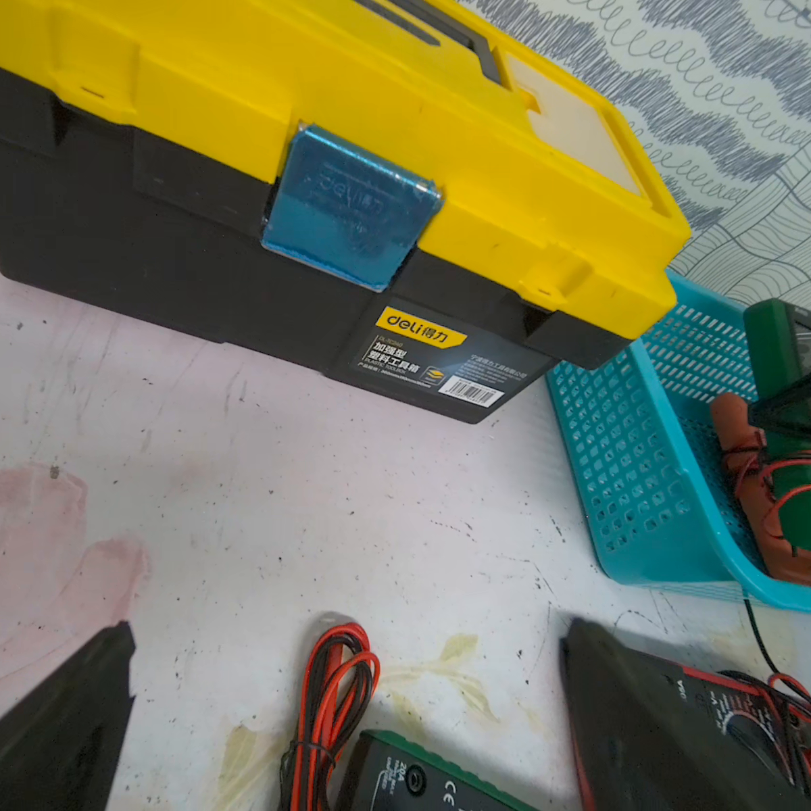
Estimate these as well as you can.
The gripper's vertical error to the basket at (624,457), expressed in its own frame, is 9 cm down.
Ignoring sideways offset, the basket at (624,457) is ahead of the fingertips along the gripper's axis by 20 cm.
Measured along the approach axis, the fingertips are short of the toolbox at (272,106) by 13 cm.
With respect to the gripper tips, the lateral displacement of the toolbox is 3 cm left.
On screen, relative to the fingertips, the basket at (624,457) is higher.
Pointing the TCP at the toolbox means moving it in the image up.
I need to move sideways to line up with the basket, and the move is 19 cm right.
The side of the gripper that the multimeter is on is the right.
